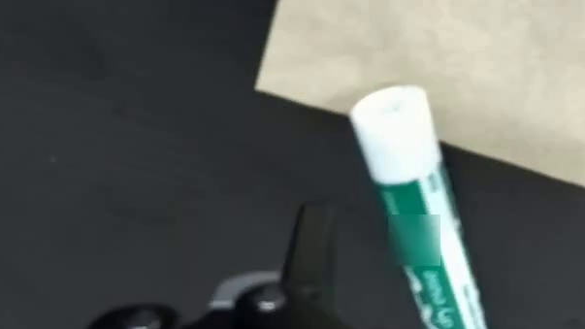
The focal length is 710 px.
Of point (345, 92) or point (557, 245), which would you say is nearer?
point (345, 92)

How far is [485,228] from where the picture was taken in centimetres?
20.0

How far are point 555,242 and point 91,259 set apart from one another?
134mm

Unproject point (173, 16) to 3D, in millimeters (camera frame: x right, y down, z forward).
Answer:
(-28, -35, 175)

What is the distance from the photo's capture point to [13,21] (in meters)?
0.180

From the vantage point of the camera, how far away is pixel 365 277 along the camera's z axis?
0.212m

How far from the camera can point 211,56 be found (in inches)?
7.04

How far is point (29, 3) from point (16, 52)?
14 millimetres

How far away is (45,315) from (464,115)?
139 mm

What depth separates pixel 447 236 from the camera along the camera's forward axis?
17.6 centimetres

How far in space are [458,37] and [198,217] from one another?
0.288ft

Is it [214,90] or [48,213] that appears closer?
[214,90]

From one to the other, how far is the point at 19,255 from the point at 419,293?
11.4cm

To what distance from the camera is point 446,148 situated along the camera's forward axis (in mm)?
186

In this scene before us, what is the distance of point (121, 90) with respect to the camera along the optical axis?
186 millimetres

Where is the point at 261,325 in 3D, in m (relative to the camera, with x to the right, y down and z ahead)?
(-0.004, 0.025, 0.111)

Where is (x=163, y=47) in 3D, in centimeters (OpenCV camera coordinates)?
(-3.1, -2.9, 17.9)

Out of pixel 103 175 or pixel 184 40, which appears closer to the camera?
pixel 184 40

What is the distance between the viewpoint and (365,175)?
19.3 cm

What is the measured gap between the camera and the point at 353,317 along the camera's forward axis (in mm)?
221
